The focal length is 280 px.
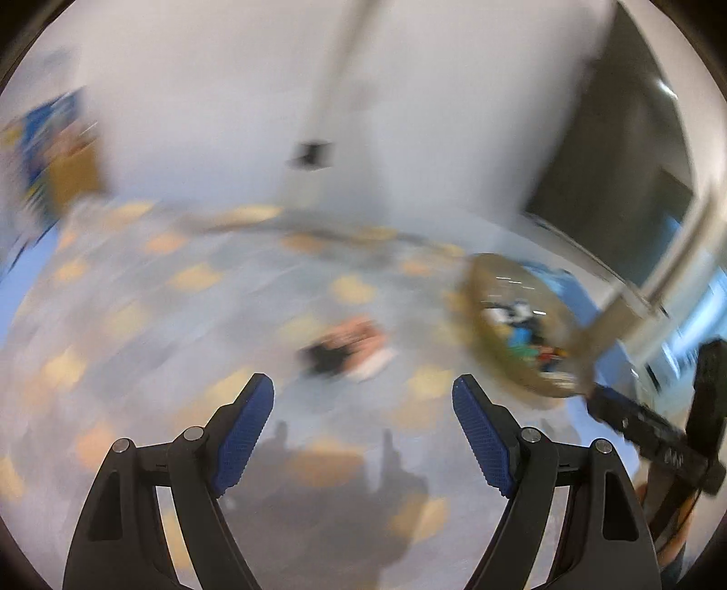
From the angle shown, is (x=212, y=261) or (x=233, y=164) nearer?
(x=212, y=261)

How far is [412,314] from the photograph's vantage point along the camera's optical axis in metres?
0.351

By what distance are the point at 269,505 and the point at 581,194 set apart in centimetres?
61.3

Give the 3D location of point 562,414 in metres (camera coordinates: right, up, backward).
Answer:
(0.300, -0.165, -0.310)

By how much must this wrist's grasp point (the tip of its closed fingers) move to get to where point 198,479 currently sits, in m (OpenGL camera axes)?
(-0.040, -0.009, 0.080)

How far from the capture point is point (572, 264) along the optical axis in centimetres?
64.8

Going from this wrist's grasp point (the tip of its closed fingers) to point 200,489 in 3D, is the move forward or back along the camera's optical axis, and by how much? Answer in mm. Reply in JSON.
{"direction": "back", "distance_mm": 83}

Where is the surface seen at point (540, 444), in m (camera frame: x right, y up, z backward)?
(0.053, -0.041, -0.061)

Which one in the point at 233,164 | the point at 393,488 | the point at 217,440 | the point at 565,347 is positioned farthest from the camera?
the point at 565,347

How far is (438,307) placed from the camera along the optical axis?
1.243 ft

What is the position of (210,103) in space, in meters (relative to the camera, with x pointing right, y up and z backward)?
(-0.207, 0.276, -0.271)

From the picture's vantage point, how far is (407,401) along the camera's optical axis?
257 mm

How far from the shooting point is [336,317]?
0.992ft

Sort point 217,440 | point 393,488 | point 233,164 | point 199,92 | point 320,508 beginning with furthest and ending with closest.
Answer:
point 233,164 > point 199,92 > point 393,488 > point 320,508 > point 217,440

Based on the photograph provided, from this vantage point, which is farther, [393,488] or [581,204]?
[581,204]

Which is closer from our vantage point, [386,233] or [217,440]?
[217,440]

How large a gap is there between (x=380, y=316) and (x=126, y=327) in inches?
11.01

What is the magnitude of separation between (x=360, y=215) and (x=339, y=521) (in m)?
0.429

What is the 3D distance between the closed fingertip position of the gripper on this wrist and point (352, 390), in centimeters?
12.5

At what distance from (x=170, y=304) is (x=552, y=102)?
66.1cm

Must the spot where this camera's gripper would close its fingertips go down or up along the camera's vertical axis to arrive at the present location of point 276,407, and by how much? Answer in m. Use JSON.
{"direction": "down", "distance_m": 0.051}

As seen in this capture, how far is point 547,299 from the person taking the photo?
16.46 inches

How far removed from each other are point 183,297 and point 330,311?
6.32 inches

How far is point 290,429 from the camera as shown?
0.660ft

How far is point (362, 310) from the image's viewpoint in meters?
0.327

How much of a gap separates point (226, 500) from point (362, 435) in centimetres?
12.4

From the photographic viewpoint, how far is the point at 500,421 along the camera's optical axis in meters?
0.076
